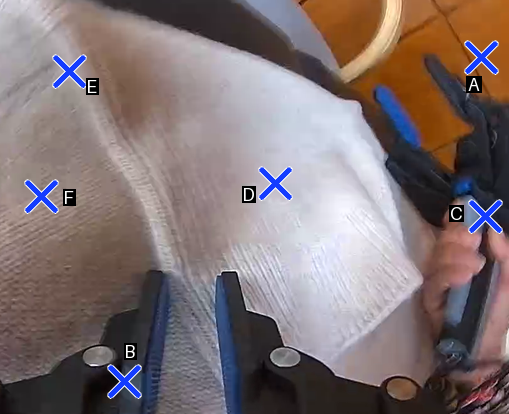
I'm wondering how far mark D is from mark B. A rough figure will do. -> Roughly 11cm.
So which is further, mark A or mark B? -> Mark A.
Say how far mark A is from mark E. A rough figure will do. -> Roughly 124cm.
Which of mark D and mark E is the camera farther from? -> Mark D.
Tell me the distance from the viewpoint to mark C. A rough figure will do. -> Roughly 28cm.
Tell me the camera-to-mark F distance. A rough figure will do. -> Roughly 10cm.
